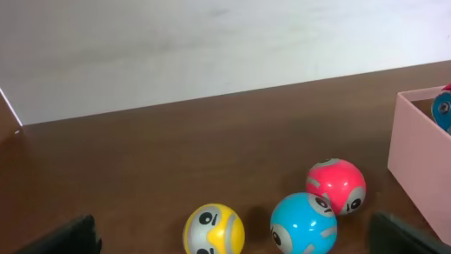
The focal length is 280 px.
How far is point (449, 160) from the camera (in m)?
0.224
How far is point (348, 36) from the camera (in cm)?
57.0
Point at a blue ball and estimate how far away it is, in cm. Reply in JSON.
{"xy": [302, 225], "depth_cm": 23.3}
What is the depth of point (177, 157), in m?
0.448
